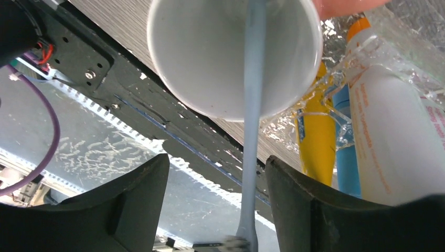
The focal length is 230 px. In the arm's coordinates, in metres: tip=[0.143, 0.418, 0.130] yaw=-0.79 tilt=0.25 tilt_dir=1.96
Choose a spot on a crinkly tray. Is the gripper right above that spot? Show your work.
Crinkly tray: at (336, 31)
Spot straight below the gripper: (242, 67)
Offset right in the picture ≈ 0.074 m
Offset up in the picture ≈ 0.045 m
Picture right, in the arm's axes = (cos(yaw), sin(yaw)) = (cos(-0.79), sin(-0.79)) = (0.704, -0.710)
Picture up, in the arm's axes = (-sin(yaw), cos(yaw)) = (0.710, 0.704)
Move = offset right · picture right + offset up · picture up = 0.074 · (0.704, -0.710) + 0.045 · (0.710, 0.704) = (0.084, -0.021) m
Goal = tip + move = (0.143, 0.418) + (0.084, -0.021) = (0.227, 0.397) m
Length of the move = √(0.084² + (-0.021)²) = 0.087 m
Lined up (within 0.02 m)? 0.087 ≥ 0.02, so no
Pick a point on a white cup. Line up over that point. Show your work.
White cup: at (209, 63)
Spot straight below the gripper: (242, 67)
Offset right in the picture ≈ -0.010 m
Offset up in the picture ≈ 0.048 m
Picture right, in the arm's axes = (cos(yaw), sin(yaw)) = (cos(-0.79), sin(-0.79)) = (0.704, -0.710)
Picture up, in the arm's axes = (-sin(yaw), cos(yaw)) = (0.710, 0.704)
Move = offset right · picture right + offset up · picture up = -0.010 · (0.704, -0.710) + 0.048 · (0.710, 0.704) = (0.027, 0.041) m
Goal = tip + move = (0.143, 0.418) + (0.027, 0.041) = (0.170, 0.459) m
Length of the move = √(0.027² + 0.041²) = 0.049 m
Lined up to begin with (within 0.02 m)? 0.049 ≥ 0.02, so no
